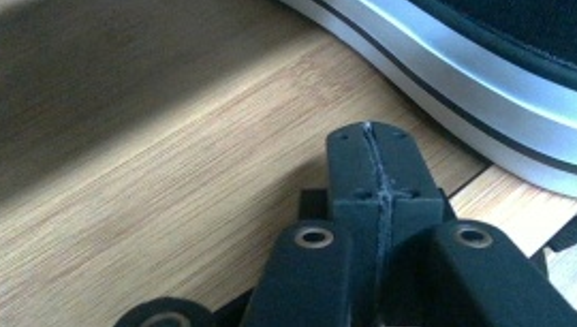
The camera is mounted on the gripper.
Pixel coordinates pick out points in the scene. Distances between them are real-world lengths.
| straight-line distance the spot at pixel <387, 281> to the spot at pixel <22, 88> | 12.5 cm |
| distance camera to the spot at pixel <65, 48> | 15.3 cm |
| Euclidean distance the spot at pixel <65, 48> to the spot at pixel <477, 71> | 12.6 cm |
